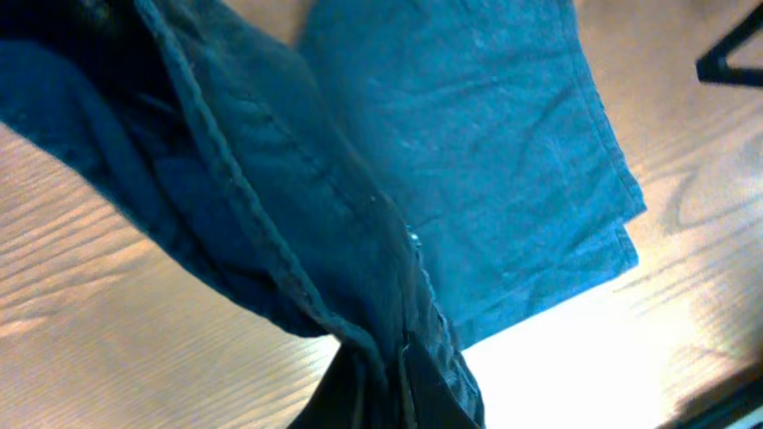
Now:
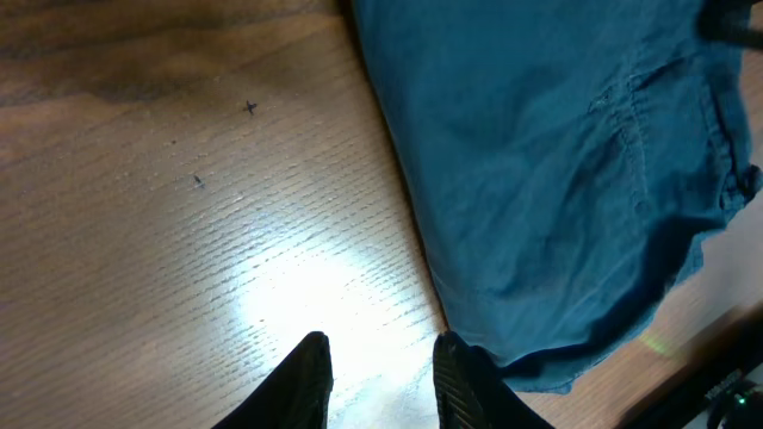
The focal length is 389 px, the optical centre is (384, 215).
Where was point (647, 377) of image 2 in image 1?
[704, 368]
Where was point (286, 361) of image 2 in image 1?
on the gripper
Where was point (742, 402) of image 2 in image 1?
out of view
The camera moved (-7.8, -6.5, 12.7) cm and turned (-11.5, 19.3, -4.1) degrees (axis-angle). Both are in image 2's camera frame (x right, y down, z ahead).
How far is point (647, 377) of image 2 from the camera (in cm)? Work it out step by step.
In image 1: (704, 368)
Lens distortion: small
Without the rotation = (704, 368) rotated by (11.5, -19.3, 4.1) degrees = (510, 278)
Parallax in x = 510 - 647 = -137 px
Pixels from centre = 510 - 384 = 126 px
Depth = (focal length · move right - pixels from centre · move ahead) / parallax = (389 · (-7.8) - 126 · 12.7) / (-137) = (-3034.2 - 1600.2) / (-137) = -4634.4 / (-137) = 33.8 cm
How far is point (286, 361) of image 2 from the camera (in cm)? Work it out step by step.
In image 1: it moves with the camera, so can't triangulate
Depth ≈ 7.7 cm
